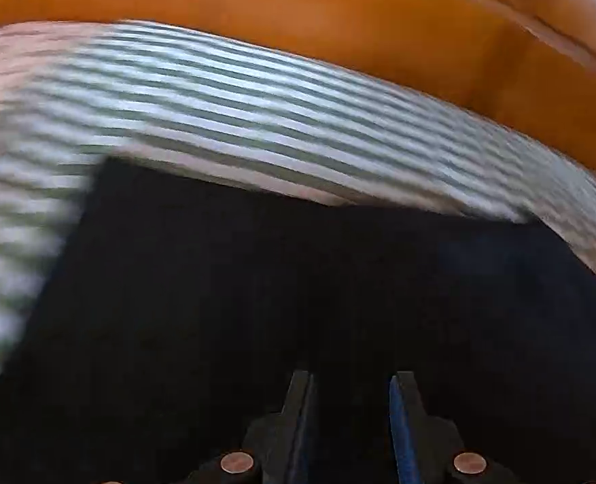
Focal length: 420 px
Estimate how far from the lens the dark pants at (336, 286) is. Reply in plain English.

The camera depth at the dark pants at (336, 286) is 24 cm.

For this image, determine the depth of point (421, 432). Reply in plain English.

In camera coordinates, point (421, 432) has a depth of 8 cm.

Of point (364, 230) and point (421, 153), which is a longer way from the camera? Reply in plain English.

Given point (364, 230) and point (421, 153), the farther one from the lens is point (421, 153).

Looking at this photo, is point (188, 421) farther from the camera than point (122, 134)?

nope

I'm wondering how far the dark pants at (336, 286) is from point (364, 230). Reply in plain English.

As the crow flies, point (364, 230) to the dark pants at (336, 286) is 5 cm.

Tell me the distance from the camera to point (199, 379). Reply in plain English.

The camera sees point (199, 379) at a depth of 19 cm.

what is distance between point (421, 432) and point (421, 153)
Reply in plain English.

The 3D distance between point (421, 432) and point (421, 153) comes to 35 cm.

What depth would a depth sensor at the camera report for point (340, 437)? Reply in plain English.

The camera depth at point (340, 437) is 18 cm.

